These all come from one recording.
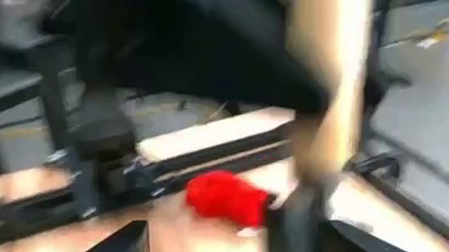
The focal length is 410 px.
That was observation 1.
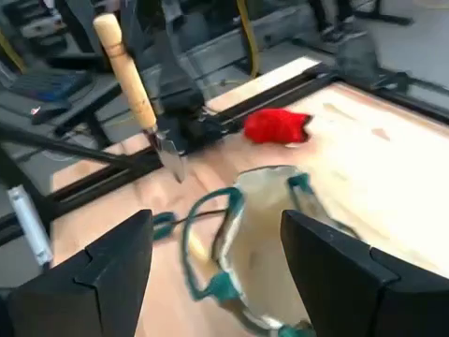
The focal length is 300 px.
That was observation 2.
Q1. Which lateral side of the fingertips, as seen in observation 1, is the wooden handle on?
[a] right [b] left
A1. [a]

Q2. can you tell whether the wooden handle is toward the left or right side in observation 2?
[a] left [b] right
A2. [a]

